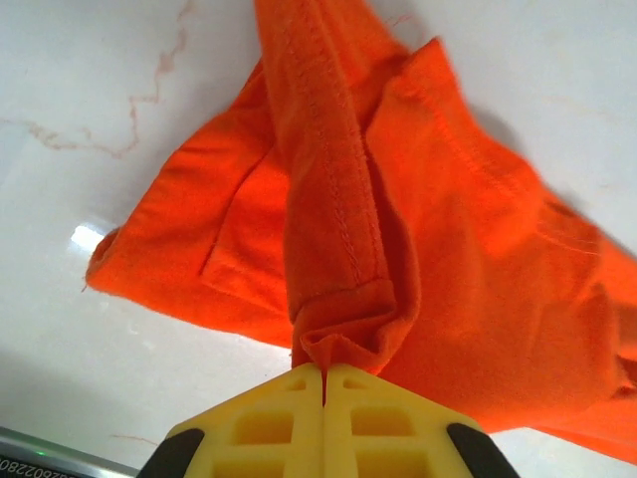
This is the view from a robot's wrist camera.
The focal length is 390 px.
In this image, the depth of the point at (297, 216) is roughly 120 mm.
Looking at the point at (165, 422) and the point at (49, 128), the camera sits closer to the point at (49, 128).
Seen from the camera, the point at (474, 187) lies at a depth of 196 mm.
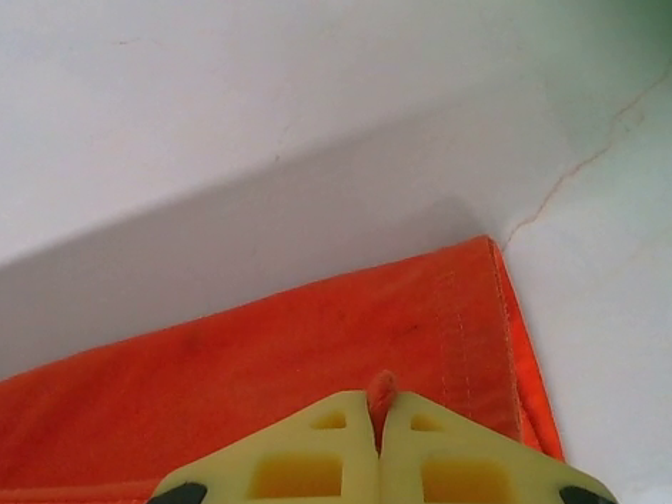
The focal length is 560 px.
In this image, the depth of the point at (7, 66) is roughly 252 mm.
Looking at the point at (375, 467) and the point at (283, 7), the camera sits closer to the point at (375, 467).
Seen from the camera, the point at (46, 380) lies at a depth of 250 mm.
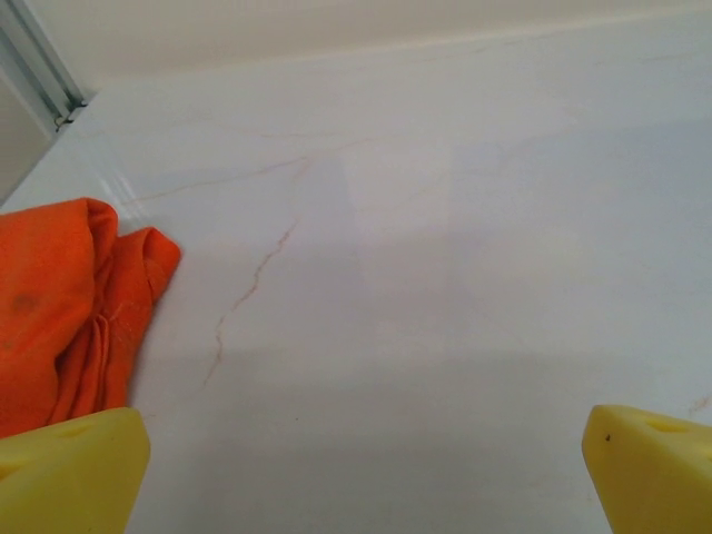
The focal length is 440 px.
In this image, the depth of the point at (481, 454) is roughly 152 mm.
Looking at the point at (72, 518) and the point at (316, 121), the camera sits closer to the point at (72, 518).
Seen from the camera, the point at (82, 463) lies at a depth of 75 mm.
